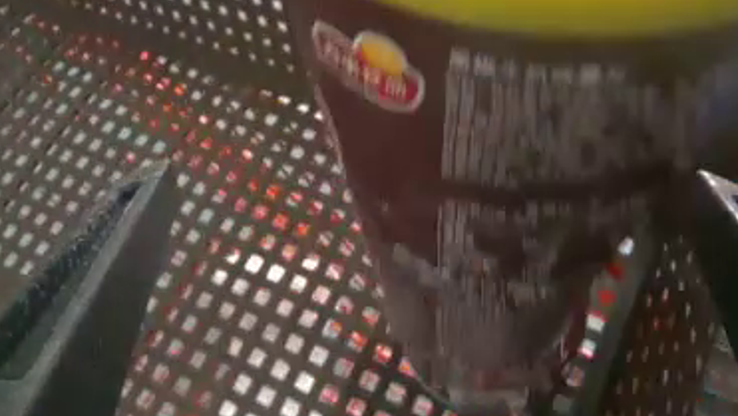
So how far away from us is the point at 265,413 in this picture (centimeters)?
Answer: That's 25 cm.
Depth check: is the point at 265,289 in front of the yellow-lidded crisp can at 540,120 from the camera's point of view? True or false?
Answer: false
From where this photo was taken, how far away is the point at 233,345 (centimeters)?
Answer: 26 cm.
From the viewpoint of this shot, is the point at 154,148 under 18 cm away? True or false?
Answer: false
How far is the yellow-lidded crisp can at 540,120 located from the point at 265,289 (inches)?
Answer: Straight line: 9 in.
